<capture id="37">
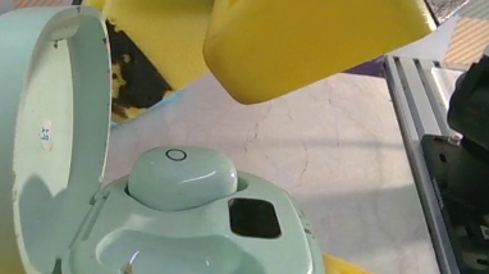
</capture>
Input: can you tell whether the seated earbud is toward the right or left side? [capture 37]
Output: left
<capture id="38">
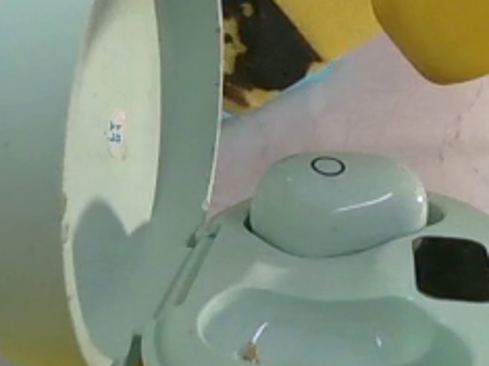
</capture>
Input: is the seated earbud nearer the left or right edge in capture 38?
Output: right
